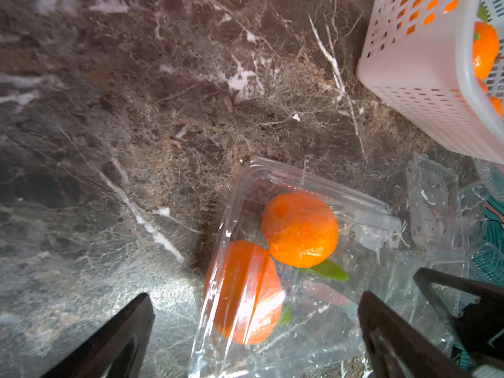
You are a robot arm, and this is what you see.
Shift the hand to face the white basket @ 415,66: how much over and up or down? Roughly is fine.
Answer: right by 5 inches; up by 4 inches
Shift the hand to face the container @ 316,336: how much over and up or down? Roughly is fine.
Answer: right by 3 inches; down by 8 inches
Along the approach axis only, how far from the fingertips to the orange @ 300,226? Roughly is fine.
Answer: 2 inches
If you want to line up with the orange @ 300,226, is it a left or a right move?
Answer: right
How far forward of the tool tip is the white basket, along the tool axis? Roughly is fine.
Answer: 5 inches
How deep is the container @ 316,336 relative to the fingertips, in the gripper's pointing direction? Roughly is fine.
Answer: 4 inches
